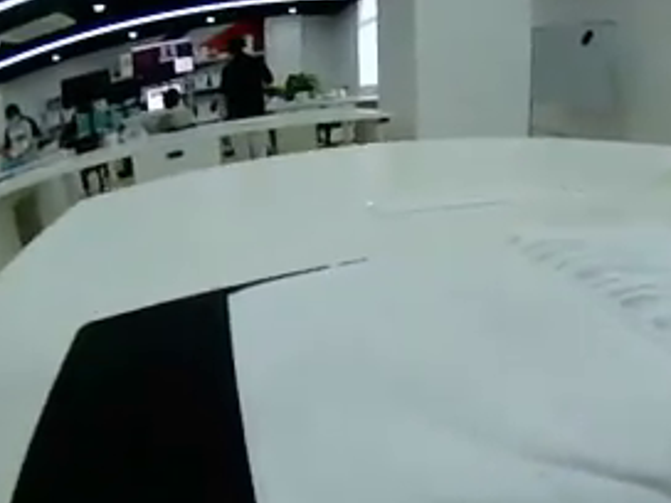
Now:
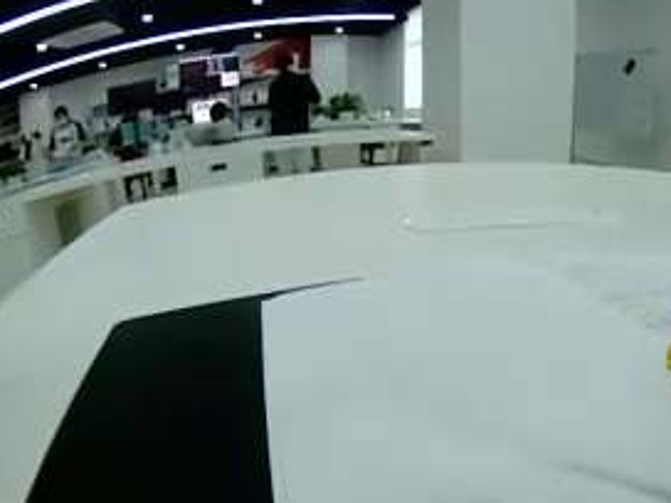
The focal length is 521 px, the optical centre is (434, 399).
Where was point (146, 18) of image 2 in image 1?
[98, 8]
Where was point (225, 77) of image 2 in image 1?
[179, 63]
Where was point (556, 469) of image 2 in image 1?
[541, 461]
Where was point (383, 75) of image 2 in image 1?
[337, 53]
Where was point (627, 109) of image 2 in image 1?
[586, 81]
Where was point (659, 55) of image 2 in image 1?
[618, 26]
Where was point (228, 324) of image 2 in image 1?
[195, 320]
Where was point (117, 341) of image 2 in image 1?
[84, 344]
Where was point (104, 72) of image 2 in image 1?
[57, 65]
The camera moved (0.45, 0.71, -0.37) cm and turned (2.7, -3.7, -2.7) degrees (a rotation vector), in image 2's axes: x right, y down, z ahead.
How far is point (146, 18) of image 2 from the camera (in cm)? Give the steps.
Match in image 1: (98, 8)
Lens distortion: too large to triangulate
Estimated depth ≈ 410.1 cm
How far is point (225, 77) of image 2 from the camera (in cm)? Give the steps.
Match in image 1: (179, 63)
Lens distortion: too large to triangulate
Estimated depth ≈ 390.0 cm
